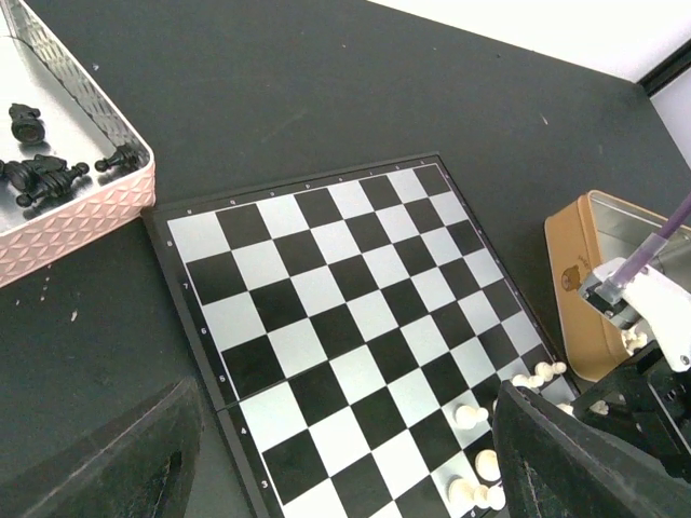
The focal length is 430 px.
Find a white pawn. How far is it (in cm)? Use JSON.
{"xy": [486, 461], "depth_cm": 28.9}
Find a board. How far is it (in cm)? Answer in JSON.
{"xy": [351, 308], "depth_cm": 30.8}
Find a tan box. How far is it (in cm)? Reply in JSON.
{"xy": [606, 221], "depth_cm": 47.0}
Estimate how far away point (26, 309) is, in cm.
24.4
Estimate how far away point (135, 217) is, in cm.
28.9
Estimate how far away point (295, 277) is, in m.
0.30
